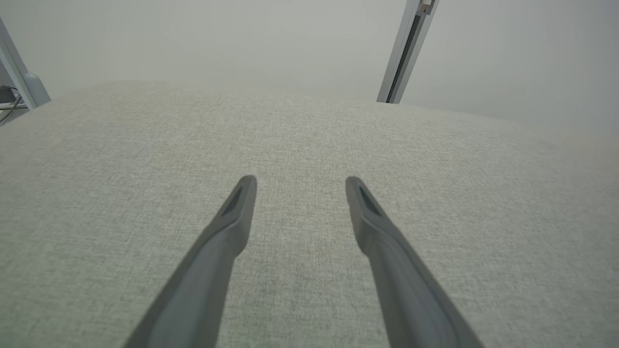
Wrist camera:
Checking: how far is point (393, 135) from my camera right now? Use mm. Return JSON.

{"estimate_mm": 272}

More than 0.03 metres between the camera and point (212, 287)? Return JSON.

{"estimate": true}

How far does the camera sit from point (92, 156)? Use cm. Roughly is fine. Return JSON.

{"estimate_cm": 20}

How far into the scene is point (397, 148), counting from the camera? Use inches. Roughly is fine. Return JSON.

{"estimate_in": 10}

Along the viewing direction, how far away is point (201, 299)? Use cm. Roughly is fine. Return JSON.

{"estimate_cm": 6}

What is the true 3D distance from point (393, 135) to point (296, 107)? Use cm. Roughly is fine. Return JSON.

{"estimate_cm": 13}

